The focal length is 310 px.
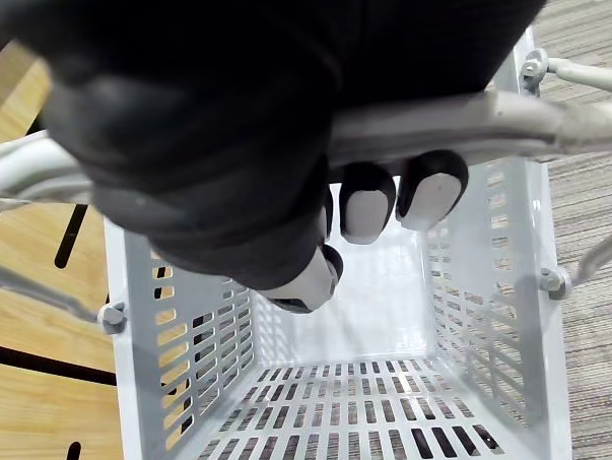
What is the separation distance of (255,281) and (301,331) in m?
0.317

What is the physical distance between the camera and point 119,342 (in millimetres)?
195

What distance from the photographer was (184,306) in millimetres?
252

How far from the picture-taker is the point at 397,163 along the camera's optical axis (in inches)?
3.36

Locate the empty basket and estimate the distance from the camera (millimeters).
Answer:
[496, 290], 215 millimeters

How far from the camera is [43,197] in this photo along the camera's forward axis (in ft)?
0.251

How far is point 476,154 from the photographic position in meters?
0.077

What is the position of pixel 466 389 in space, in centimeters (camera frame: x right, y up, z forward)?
(14.3, -14.2, 26.8)

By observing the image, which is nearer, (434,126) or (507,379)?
(434,126)

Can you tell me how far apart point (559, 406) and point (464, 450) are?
0.230ft

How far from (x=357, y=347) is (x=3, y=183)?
14.32 inches

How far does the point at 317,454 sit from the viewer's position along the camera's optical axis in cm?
21.5

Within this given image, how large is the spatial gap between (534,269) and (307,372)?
26.0 cm

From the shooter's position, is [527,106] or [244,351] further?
[244,351]

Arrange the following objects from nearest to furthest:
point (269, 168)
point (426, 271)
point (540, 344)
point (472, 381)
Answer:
point (269, 168) → point (540, 344) → point (472, 381) → point (426, 271)

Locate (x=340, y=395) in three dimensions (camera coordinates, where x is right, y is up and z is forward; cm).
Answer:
(3.3, -15.9, 28.9)

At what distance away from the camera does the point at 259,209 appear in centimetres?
6.0

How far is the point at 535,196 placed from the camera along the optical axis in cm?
17.0
